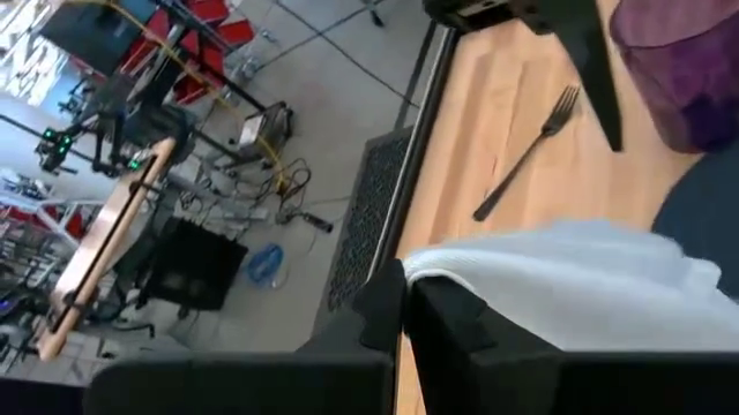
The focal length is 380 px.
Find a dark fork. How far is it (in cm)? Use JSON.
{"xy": [525, 156], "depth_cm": 49.0}
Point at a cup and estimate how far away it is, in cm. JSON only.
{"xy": [681, 69], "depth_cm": 27.9}
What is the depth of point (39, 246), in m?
3.631
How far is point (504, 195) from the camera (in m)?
0.487
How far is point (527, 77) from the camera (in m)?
0.554
